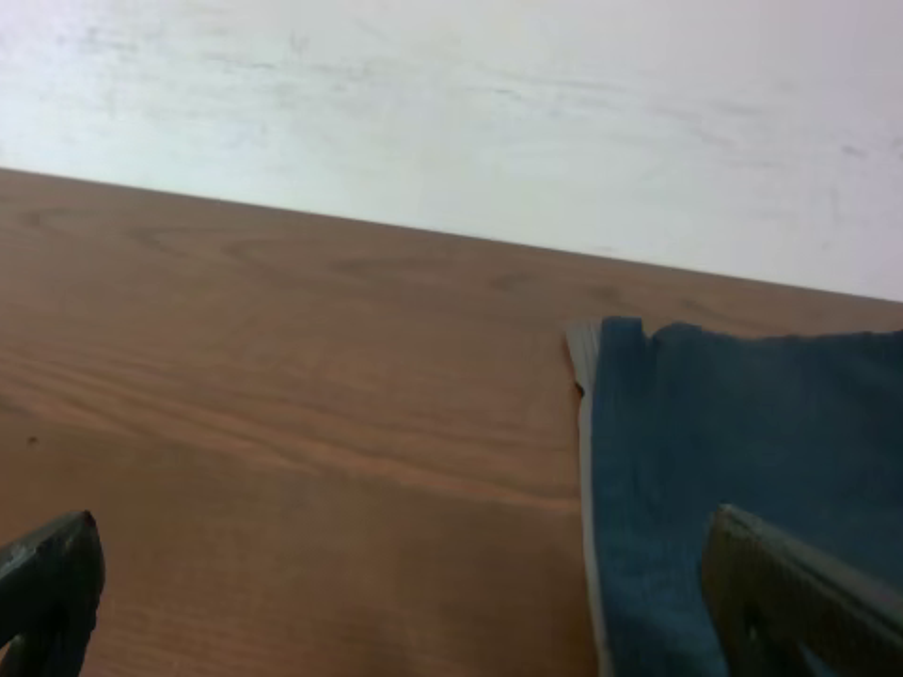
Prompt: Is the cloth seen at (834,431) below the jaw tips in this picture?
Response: no

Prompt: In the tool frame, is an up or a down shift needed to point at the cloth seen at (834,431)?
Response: down

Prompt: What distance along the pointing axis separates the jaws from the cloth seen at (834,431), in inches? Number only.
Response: 10.0

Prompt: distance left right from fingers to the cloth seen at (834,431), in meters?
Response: right by 0.278

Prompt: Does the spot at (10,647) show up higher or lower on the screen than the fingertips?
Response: lower

